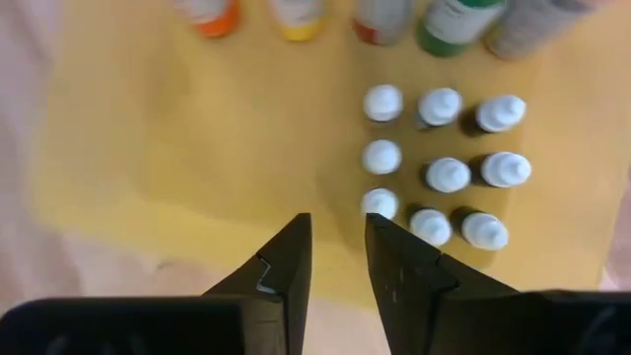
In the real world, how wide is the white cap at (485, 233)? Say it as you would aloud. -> One inch.
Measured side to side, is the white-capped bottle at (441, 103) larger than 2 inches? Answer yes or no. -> No.
